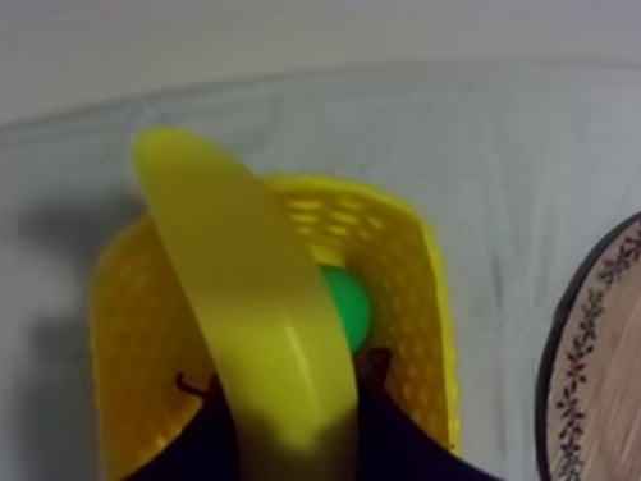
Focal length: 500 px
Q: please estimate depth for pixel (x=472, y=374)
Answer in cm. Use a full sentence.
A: The scene depth at pixel (x=472, y=374) is 36.8 centimeters.
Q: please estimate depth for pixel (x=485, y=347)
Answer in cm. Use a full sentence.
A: The scene depth at pixel (x=485, y=347) is 37.2 centimeters.
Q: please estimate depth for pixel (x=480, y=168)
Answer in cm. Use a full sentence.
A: The scene depth at pixel (x=480, y=168) is 40.2 centimeters.
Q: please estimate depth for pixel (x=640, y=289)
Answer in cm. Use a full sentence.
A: The scene depth at pixel (x=640, y=289) is 36.7 centimeters.
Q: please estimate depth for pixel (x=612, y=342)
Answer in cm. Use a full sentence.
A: The scene depth at pixel (x=612, y=342) is 36.1 centimeters.
